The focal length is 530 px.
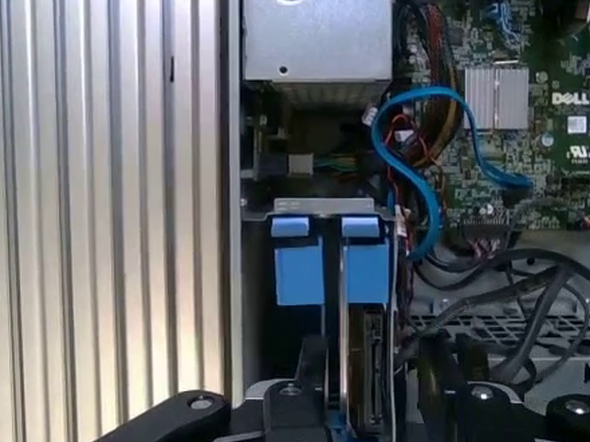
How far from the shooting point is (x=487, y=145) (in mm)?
357

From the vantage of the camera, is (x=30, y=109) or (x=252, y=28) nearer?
(x=252, y=28)

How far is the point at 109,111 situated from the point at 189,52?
72mm

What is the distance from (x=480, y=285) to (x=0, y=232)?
35.1cm

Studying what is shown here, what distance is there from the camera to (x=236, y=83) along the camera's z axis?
0.22 metres

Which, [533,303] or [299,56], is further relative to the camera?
[533,303]

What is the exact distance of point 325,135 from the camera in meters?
0.36

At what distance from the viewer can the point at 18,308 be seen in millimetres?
408

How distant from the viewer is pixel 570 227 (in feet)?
1.18

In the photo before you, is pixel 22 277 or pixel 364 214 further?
pixel 22 277

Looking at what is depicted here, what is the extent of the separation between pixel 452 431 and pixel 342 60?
16.0cm

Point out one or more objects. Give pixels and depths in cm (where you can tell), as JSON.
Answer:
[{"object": "blue wire", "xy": [413, 178]}, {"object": "disk", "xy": [365, 360], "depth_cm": 24.6}]

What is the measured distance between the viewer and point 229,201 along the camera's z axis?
0.740ft

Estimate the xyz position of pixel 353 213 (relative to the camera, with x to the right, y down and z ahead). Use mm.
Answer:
(26, -3, 234)

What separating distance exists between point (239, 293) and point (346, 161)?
117mm

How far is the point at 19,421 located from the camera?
1.366 feet

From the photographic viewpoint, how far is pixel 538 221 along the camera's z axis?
362 millimetres

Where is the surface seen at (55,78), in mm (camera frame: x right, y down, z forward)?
(-173, -103, 389)
